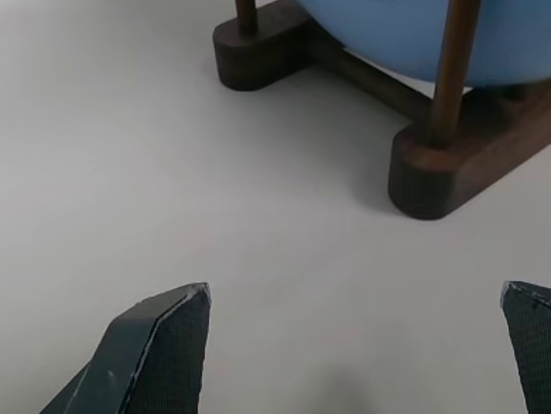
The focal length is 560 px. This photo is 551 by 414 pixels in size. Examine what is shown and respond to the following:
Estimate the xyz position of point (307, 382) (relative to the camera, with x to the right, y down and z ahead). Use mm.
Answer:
(7, 39, 122)

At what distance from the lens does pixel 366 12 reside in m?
0.17

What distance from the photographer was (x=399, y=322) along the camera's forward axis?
0.13m

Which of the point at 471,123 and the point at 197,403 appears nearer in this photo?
the point at 197,403

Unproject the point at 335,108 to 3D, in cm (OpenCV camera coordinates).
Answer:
(2.2, -3.5, 20.5)

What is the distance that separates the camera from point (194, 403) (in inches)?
3.62

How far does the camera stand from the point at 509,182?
172 millimetres

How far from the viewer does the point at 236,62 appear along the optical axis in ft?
0.70

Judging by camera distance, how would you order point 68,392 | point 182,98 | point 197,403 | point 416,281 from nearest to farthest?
point 68,392
point 197,403
point 416,281
point 182,98

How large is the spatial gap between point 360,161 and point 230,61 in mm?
67

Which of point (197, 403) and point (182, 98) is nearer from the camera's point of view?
point (197, 403)

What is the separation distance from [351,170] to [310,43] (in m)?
0.07

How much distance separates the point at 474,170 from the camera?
159 mm

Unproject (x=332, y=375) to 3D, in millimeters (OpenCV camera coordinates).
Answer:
(13, 38, 123)

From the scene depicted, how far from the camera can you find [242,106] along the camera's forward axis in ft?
0.68

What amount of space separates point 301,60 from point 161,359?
17.0cm

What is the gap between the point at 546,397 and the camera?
0.269 ft

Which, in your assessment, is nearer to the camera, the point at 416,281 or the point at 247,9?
the point at 416,281

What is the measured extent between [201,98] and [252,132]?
29 millimetres

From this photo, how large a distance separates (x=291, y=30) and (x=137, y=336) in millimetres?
167

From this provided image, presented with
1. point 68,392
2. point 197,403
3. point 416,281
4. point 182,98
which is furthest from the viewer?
point 182,98

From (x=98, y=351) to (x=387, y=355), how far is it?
2.95 inches

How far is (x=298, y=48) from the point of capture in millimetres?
221
